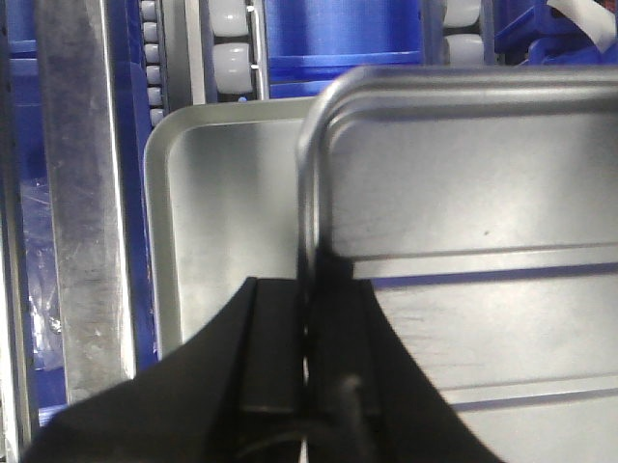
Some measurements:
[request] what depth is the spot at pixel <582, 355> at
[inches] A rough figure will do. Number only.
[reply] 7
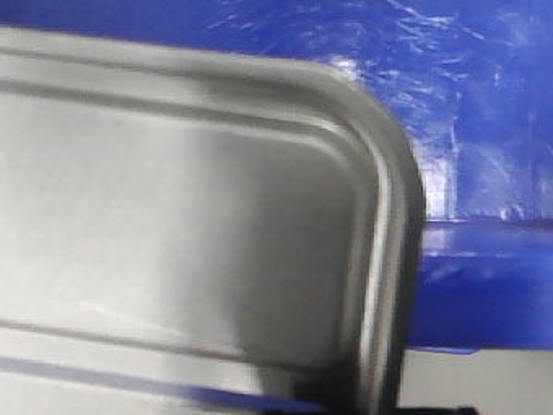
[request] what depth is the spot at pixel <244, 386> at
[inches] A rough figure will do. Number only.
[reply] 5
